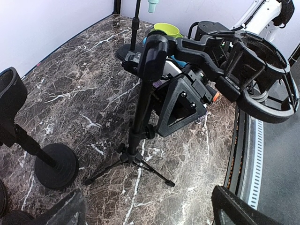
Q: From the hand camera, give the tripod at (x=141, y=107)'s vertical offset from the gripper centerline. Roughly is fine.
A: Should be 16 millimeters up.
